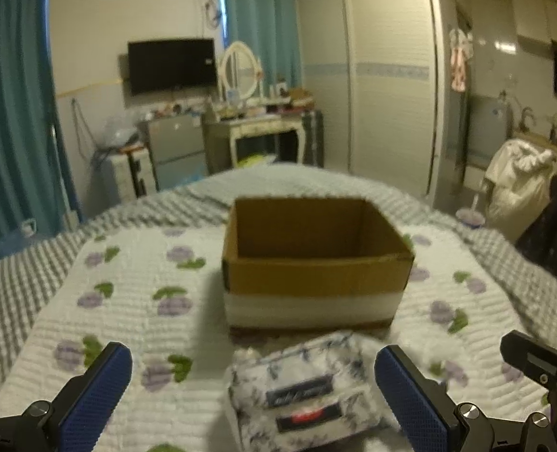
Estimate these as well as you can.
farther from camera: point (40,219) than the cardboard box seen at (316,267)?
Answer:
yes
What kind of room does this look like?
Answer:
It looks like a bedroom, with a bed in front and a TV on the wall.
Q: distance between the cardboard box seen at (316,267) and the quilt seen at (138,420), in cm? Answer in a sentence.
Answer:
The real-world distance between the cardboard box seen at (316,267) and the quilt seen at (138,420) is approximately 24.9 centimeters.
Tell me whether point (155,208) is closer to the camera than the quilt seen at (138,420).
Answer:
no
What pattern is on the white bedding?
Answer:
Purple flowers with green leaves
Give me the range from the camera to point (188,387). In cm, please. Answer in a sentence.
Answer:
Seen from the camera, point (188,387) lies at a depth of 27.6 centimeters.
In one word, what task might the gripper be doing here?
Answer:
Packing
